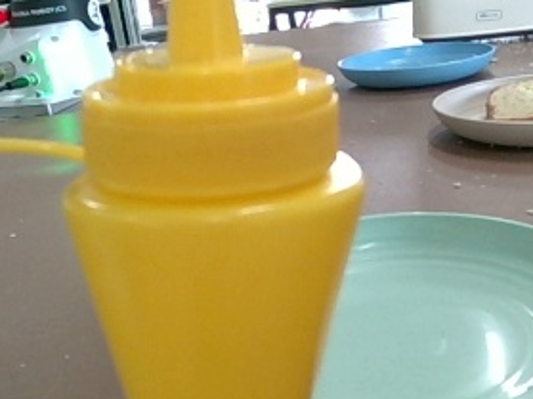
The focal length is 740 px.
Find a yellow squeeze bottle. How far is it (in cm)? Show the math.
Position in the image: (214, 203)
Edge pixels: (76, 245), (333, 297)
Apparent span = √((333 - 76)² + (297 - 245)²) = 262 px
True span ≈ 3.5 cm
Distance = focal length · true span / apparent span = 740 · 3.5 / 262 = 9.9 cm
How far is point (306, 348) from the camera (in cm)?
10.5
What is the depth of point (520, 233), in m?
0.379
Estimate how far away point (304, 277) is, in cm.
9.7
